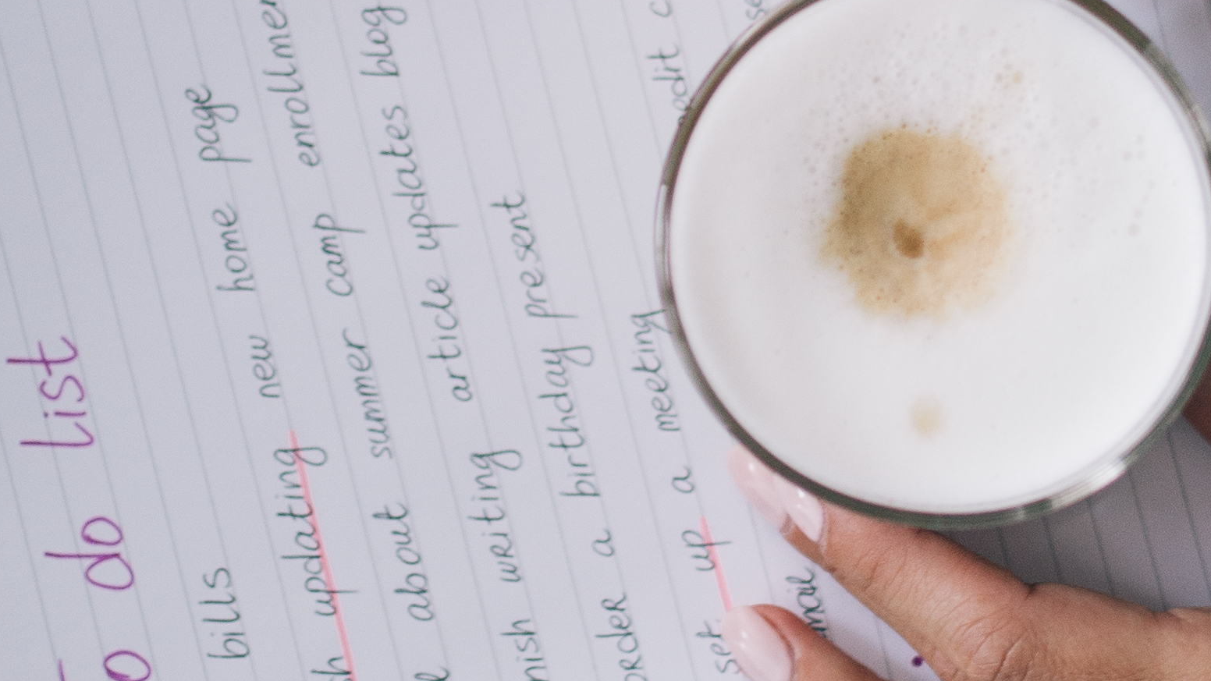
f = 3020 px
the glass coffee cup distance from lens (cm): 45.2
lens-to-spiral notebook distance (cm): 51.0
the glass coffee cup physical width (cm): 8.6
